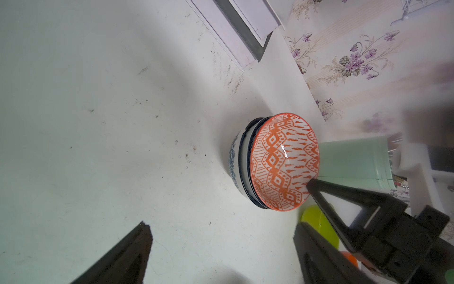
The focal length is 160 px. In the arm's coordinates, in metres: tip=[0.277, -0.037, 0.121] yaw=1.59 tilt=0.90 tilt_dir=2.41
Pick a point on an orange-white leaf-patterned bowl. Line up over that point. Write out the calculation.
Orange-white leaf-patterned bowl: at (284, 158)
Where the gripper would land: (159, 198)
Gap right in the image ≈ 0.164 m
Gap up in the image ≈ 0.045 m
Image right, in the arm's axes = (cos(yaw), sin(yaw)) = (cos(1.59), sin(1.59)) = (-0.019, 1.000)
Image up, in the arm's axes = (-sin(yaw), cos(yaw)) = (-1.000, -0.019)
Move = gap right × image right + gap up × image up = 0.164 × (-0.019, 1.000) + 0.045 × (-1.000, -0.019) = (-0.048, 0.163) m
Goal = tip + move = (0.277, -0.037) + (-0.048, 0.163) = (0.229, 0.126) m
Length of the move = √((-0.048)² + 0.163²) = 0.170 m
Lined up before moving (within 0.02 m)? 0.170 ≥ 0.02, so no
